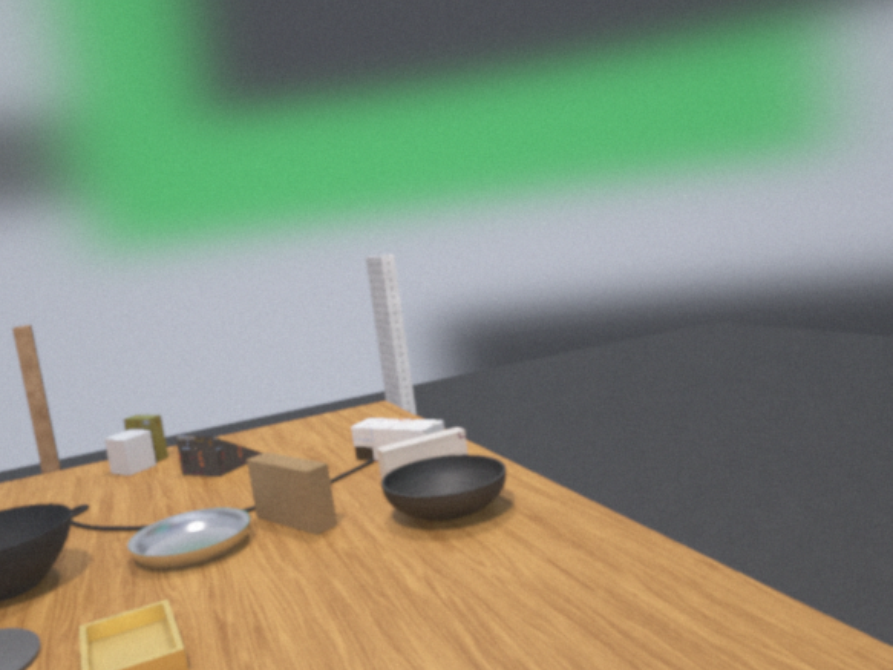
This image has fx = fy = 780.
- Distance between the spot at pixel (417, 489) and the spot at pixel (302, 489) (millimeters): 111
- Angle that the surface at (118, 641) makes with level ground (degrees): 1
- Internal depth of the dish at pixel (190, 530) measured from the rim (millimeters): 15
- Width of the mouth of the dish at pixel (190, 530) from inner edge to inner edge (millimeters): 102
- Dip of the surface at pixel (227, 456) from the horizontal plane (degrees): 90
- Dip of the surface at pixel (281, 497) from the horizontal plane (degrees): 90
